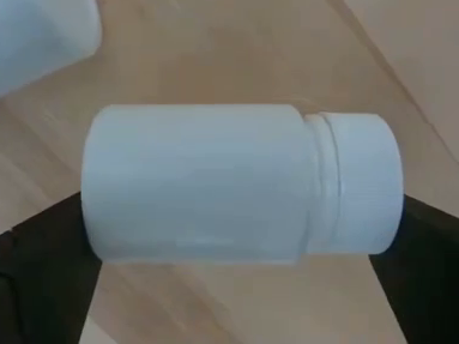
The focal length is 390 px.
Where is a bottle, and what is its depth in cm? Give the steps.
Position in the image: (241, 182)
Opposite edges: (82, 183), (402, 183)
Size in the image = 402 − 82 = 320 px
True size ≈ 6.8 cm
Distance = focal length × true size / size in the image = 390 × 6.8 / 320 = 8.3 cm
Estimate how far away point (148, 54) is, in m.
0.113
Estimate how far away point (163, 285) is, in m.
0.137
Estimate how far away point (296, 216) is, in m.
0.081
